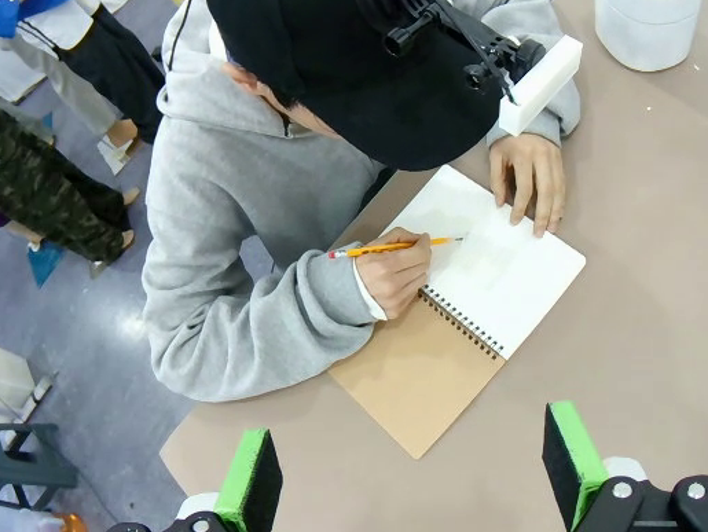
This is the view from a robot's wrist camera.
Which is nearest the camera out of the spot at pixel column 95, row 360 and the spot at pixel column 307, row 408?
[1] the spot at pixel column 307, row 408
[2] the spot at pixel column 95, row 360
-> [1] the spot at pixel column 307, row 408
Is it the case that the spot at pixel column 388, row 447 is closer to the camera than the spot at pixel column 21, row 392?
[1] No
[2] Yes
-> [2] Yes
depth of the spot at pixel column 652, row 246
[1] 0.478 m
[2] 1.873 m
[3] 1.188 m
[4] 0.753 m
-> [1] 0.478 m
